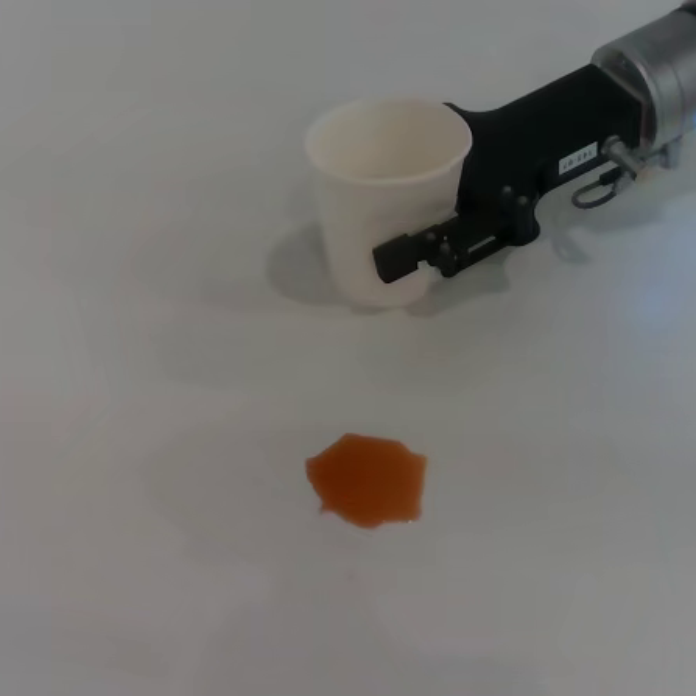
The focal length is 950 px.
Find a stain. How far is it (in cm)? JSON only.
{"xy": [366, 478], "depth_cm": 39.1}
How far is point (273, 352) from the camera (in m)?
0.443
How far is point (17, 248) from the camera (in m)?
0.495
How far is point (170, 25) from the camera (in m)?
0.667
